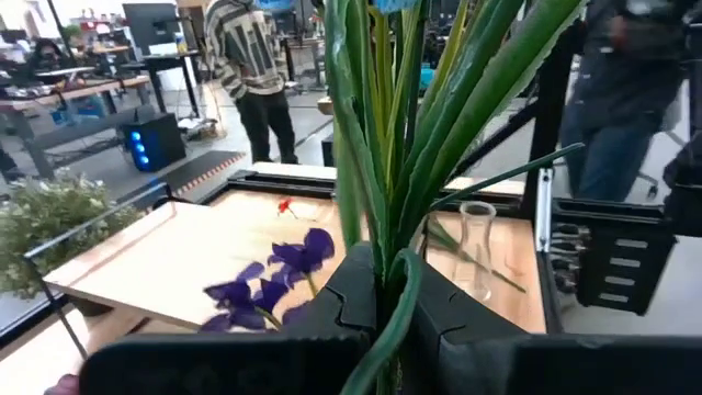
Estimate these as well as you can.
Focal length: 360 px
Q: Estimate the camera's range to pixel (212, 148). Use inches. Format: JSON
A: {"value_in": 155}
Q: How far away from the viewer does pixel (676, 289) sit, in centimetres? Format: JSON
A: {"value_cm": 168}
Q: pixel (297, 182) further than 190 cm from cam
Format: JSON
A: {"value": false}
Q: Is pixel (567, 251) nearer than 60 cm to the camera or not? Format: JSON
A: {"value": false}
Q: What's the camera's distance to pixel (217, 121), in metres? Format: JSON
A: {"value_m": 4.57}
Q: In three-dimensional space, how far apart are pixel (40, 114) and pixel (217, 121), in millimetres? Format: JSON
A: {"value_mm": 1811}
